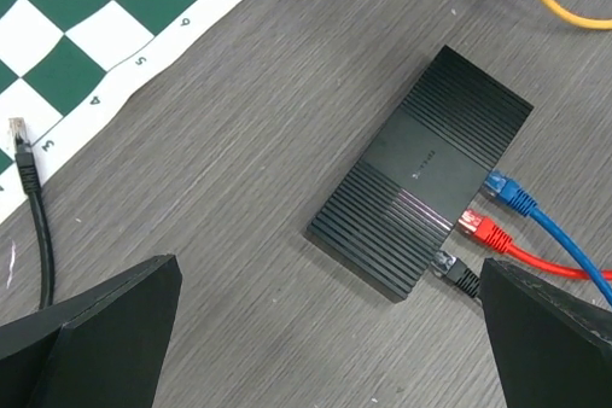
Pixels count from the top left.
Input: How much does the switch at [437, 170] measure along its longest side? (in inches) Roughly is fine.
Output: 6 in
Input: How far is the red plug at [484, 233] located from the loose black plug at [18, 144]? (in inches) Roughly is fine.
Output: 10 in
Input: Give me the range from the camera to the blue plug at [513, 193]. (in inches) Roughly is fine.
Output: 12 in
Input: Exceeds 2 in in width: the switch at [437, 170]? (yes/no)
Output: Yes
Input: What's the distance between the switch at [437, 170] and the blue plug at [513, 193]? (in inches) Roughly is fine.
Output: 2 in
